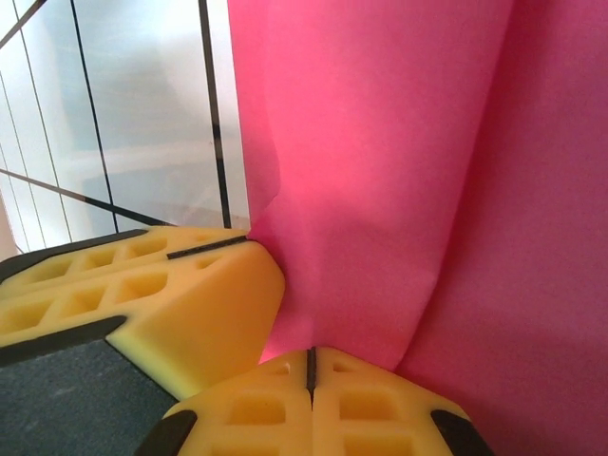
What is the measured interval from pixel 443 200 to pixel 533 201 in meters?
0.01

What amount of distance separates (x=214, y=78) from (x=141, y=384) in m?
0.08

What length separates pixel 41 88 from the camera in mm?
225

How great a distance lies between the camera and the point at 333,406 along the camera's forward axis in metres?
0.07

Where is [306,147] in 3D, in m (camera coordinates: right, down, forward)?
(0.001, -0.018, 0.080)

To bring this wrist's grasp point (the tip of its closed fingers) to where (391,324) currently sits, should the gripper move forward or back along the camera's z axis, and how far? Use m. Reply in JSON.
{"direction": "back", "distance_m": 0.017}

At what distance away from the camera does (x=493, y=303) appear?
0.06 m

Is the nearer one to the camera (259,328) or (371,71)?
(371,71)

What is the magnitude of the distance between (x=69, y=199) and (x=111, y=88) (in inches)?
4.76

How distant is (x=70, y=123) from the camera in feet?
0.66

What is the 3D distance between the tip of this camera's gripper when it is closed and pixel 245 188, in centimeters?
5.1

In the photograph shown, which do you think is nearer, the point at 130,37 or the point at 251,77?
the point at 251,77

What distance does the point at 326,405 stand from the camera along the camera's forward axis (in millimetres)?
64

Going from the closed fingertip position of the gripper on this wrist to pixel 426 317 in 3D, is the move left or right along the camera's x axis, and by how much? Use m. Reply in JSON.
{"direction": "right", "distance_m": 0.021}

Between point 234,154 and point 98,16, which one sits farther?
point 98,16

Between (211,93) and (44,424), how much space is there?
0.08 m

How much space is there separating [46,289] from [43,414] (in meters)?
0.03

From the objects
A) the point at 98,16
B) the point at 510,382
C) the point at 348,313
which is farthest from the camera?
the point at 98,16

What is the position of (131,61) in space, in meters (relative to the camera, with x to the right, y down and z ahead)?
(-0.061, -0.061, 0.132)

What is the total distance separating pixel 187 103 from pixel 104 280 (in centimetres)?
5.8

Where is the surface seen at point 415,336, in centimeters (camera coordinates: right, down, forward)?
(2.2, 2.0, 7.3)

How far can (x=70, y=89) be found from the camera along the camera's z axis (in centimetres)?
18.6

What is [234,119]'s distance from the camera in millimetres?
99

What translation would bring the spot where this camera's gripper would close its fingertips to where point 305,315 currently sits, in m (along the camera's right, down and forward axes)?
(-0.002, -0.013, 0.001)

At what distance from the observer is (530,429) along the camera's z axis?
0.06 meters

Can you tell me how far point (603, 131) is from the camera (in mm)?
47

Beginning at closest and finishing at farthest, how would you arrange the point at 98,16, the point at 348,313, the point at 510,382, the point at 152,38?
the point at 510,382, the point at 348,313, the point at 152,38, the point at 98,16
